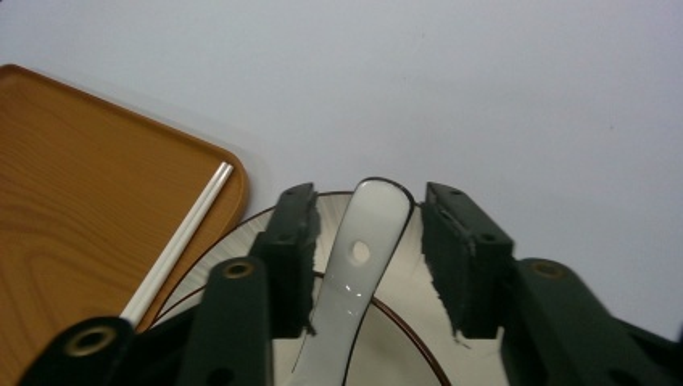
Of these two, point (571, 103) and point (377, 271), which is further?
point (571, 103)

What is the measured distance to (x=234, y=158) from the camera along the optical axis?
0.220 m

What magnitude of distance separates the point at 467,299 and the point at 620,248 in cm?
12.5

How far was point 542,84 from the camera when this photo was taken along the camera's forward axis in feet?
0.655

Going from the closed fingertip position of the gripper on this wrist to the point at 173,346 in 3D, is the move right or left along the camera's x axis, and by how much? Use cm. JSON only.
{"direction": "left", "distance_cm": 3.9}

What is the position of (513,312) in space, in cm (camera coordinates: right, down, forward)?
(3.4, 2.4, 6.9)

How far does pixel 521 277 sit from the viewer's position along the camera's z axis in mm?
68

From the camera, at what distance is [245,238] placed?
0.572 feet

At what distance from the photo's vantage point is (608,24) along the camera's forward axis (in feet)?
0.677

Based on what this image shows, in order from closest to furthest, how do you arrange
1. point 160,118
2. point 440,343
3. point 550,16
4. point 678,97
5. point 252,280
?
point 252,280
point 440,343
point 678,97
point 550,16
point 160,118

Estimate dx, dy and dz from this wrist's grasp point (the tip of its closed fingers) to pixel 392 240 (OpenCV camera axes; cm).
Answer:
(0.5, 0.6, -1.9)

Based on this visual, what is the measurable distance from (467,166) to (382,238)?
0.115 m

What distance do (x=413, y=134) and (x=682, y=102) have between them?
0.436ft

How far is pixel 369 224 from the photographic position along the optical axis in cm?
9.5

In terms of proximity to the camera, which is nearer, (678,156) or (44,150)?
(678,156)

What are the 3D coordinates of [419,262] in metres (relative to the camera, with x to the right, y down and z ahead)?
(0.036, 0.032, 0.160)

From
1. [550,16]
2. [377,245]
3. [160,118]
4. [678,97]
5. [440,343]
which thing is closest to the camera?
[377,245]

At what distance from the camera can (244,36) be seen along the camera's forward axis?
0.969ft

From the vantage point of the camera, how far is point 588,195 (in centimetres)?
16.7

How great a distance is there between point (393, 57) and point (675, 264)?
186mm

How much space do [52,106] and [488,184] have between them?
0.378 m

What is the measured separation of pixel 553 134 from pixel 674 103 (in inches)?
2.26

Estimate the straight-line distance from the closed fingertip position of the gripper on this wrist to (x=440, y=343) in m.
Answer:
0.076

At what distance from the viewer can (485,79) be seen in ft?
0.694

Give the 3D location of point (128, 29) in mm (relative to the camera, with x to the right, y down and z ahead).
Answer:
(-216, -166, 353)

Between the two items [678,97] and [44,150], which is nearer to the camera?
[678,97]

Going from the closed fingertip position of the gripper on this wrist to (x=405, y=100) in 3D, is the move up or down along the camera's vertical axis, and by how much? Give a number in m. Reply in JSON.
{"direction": "up", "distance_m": 0.064}
